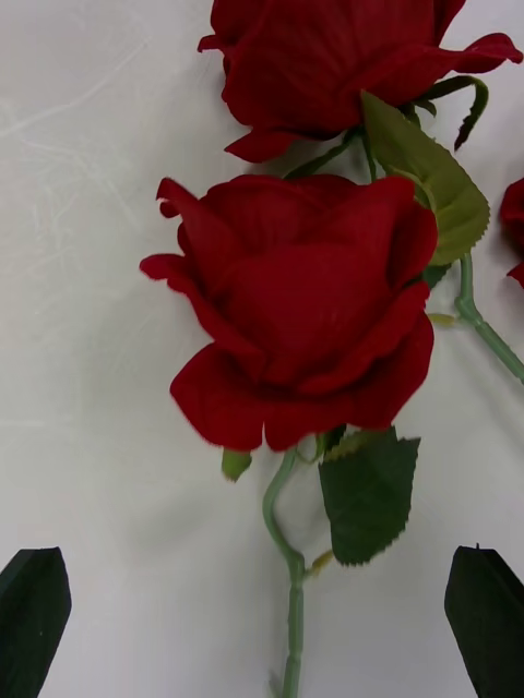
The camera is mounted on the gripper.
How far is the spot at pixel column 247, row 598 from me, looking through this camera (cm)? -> Roughly 17.2 cm.
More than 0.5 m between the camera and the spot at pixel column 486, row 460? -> no
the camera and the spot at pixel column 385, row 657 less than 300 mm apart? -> yes
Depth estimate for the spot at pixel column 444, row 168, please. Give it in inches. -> It's 5.2 in away.
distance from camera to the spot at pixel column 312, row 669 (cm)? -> Roughly 17.9 cm from the viewpoint.
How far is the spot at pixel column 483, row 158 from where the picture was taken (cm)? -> I'd say 18.4 cm.
